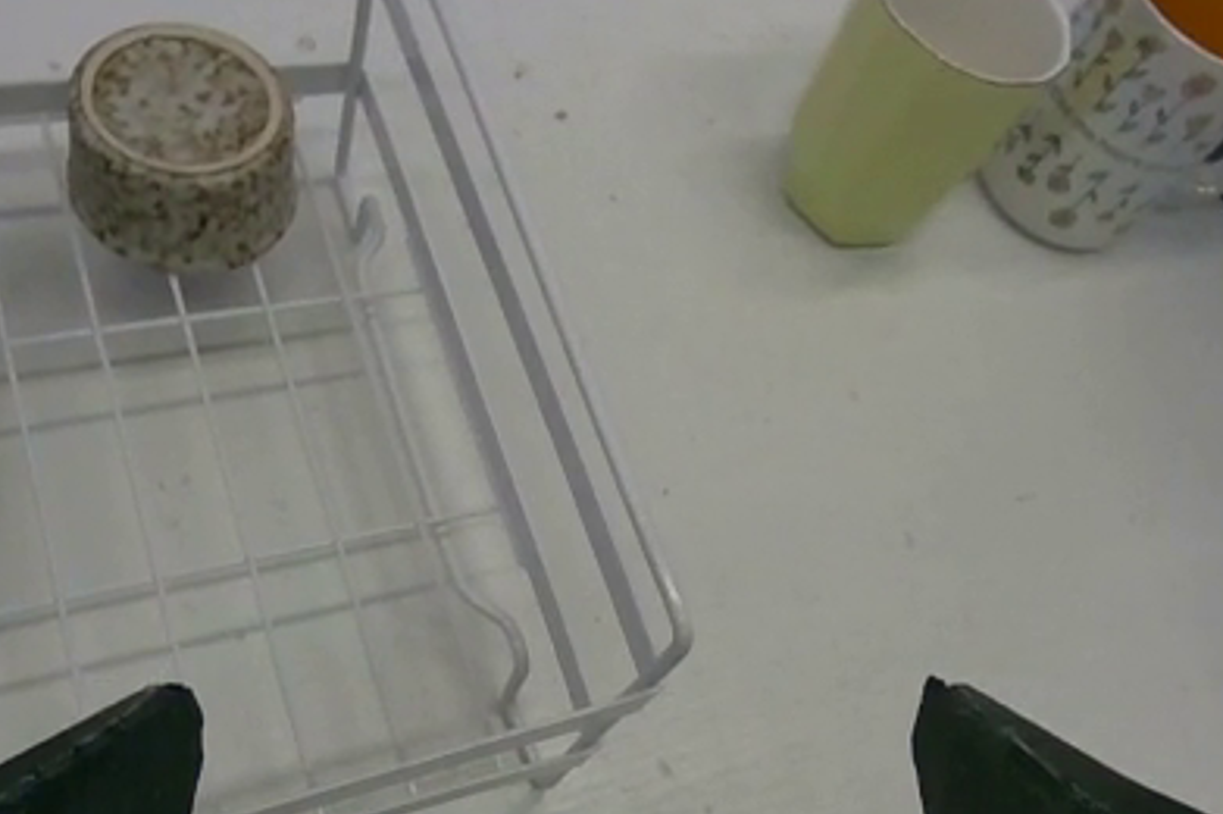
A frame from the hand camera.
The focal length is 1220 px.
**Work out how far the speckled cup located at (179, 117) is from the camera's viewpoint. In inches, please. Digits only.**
14.3

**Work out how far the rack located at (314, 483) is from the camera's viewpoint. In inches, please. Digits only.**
16.5

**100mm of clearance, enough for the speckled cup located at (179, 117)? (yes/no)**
yes

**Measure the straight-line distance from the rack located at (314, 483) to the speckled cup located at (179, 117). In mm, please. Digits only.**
123

